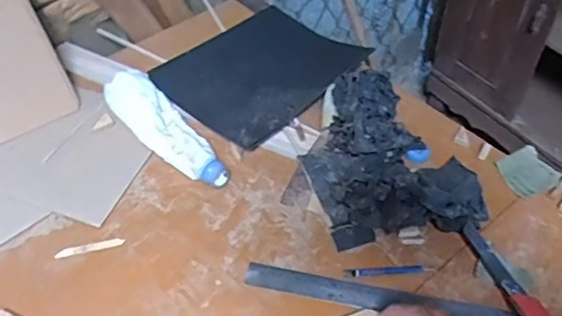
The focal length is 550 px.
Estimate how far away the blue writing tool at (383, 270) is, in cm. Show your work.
Opposite edges: (343, 273), (434, 268)
Actual span parallel to the image plane ≈ 10.4 cm
Span in pixels = √((434 - 343)² + (273 - 268)²) = 91 px
Distance from the camera = focal length × actual span / span in pixels = 550 × 10.4 / 91 = 62.9 cm
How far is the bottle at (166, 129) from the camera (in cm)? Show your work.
Opposite edges: (114, 76), (221, 186)
Actual span parallel to the image plane ≈ 20.7 cm
Span in pixels = √((221 - 114)² + (186 - 76)²) = 153 px
Distance from the camera = focal length × actual span / span in pixels = 550 × 20.7 / 153 = 74.4 cm
